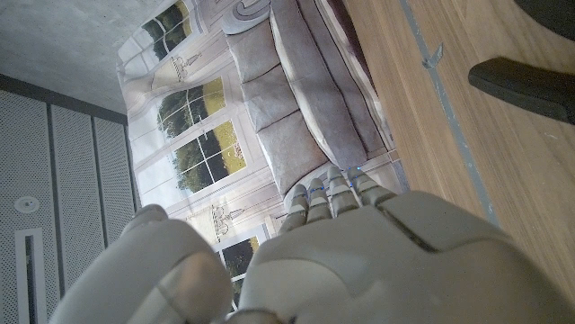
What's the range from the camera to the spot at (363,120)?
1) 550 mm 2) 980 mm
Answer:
1)
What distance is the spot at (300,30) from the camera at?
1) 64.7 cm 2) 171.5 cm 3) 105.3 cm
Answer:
1)
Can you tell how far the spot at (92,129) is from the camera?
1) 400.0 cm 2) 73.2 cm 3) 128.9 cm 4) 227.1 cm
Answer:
3)
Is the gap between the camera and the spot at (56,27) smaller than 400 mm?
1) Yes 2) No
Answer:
2)
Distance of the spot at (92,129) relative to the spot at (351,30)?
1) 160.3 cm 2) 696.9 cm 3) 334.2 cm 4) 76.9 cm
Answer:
1)
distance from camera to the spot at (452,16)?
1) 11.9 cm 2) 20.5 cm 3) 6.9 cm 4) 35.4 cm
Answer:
2)
